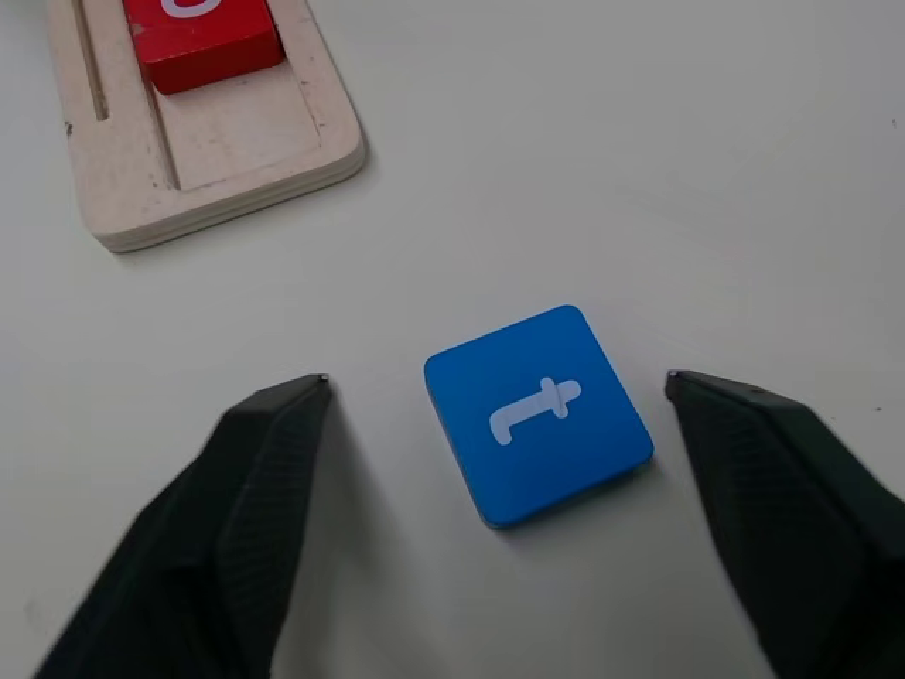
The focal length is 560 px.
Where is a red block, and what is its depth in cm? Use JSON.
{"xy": [193, 43], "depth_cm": 12.2}
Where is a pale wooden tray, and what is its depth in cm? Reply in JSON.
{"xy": [174, 166], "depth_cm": 12.2}
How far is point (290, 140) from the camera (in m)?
0.123
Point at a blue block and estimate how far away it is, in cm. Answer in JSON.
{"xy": [539, 416], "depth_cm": 9.2}
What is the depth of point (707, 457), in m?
0.085
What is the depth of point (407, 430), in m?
0.102
